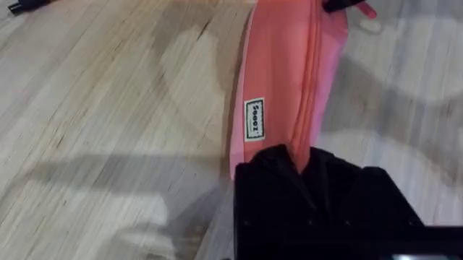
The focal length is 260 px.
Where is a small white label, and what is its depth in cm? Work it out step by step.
Position in the image: (255, 132)
Edge pixels: (254, 99), (254, 140)
Size in pixels = 140 − 99 = 41 px
Physical size ≈ 3.4 cm
Distance = focal length × physical size ÷ size in pixels = 260 × 3.4 ÷ 41 = 21.6 cm
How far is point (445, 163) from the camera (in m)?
0.338
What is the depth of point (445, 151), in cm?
34.3
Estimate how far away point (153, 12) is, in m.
0.269
